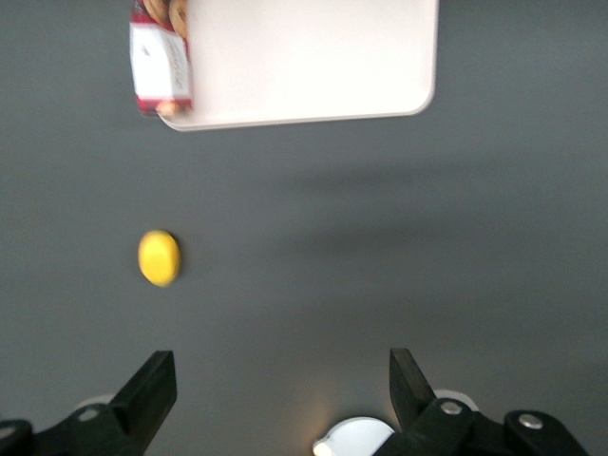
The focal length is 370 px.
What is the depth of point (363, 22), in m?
0.48
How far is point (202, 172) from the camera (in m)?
0.53
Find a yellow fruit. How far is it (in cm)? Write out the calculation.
Position in the image: (159, 258)
Edge pixels: (159, 230), (159, 286)
Size in pixels = 286 − 230 = 56 px
Physical size ≈ 8.7 cm
Depth = focal length × physical size / size in pixels = 370 × 8.7 / 56 = 57.5 cm
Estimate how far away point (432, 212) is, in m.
0.55
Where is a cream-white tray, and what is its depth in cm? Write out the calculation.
Position in the image: (314, 56)
Edge pixels: (192, 65), (435, 65)
Size in pixels = 435 − 192 = 243 px
Physical size ≈ 32.5 cm
Depth = focal length × physical size / size in pixels = 370 × 32.5 / 243 = 49.5 cm
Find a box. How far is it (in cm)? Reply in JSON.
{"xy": [161, 64], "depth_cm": 44.5}
